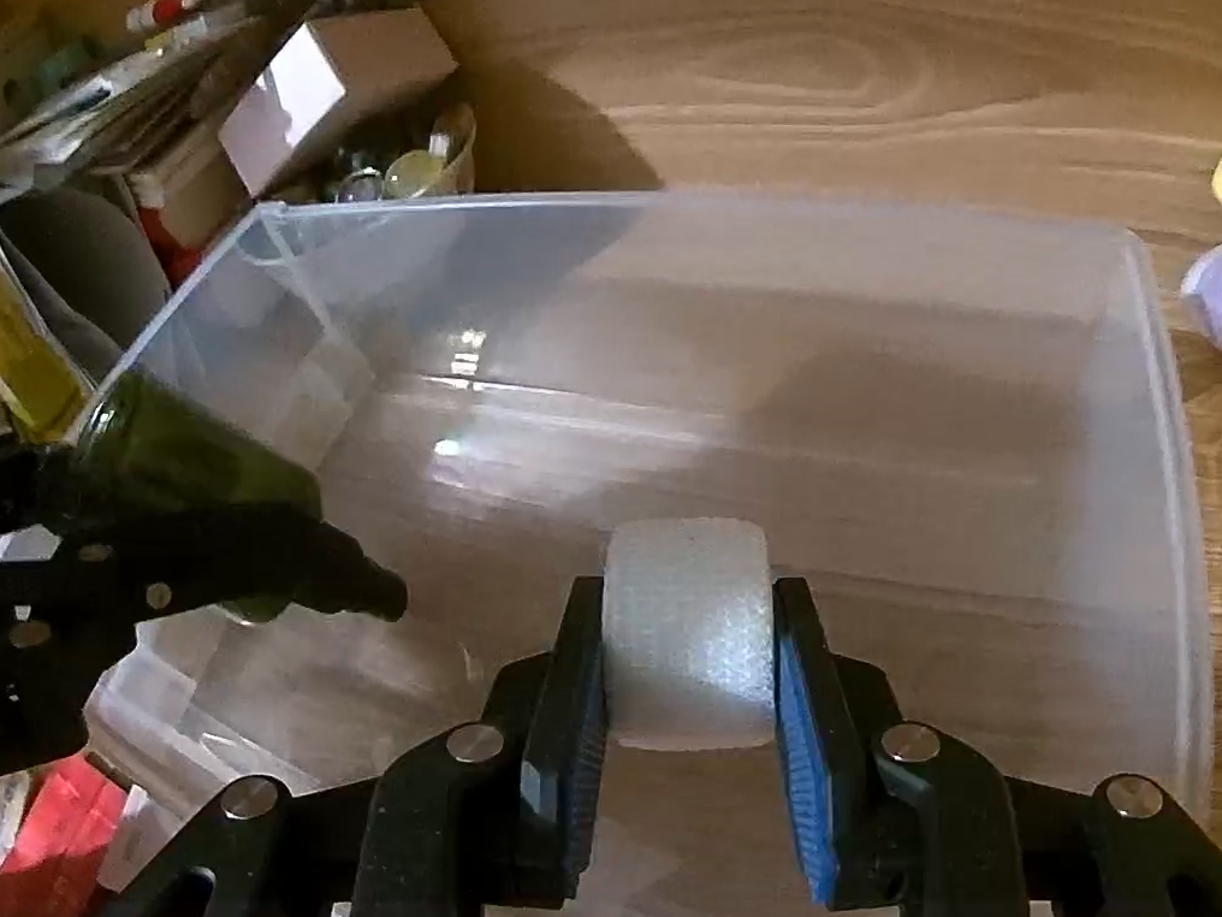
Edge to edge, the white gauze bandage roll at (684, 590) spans 25 millimetres.
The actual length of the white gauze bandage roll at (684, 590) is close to 36 millimetres.
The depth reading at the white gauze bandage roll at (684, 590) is 107 millimetres.
